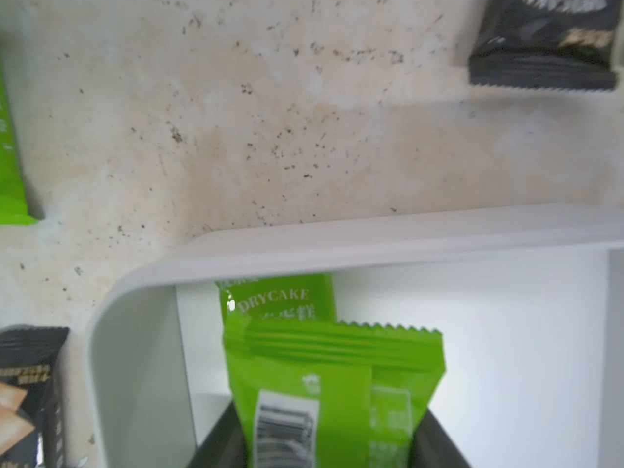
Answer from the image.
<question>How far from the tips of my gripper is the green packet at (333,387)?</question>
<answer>3.2 cm</answer>
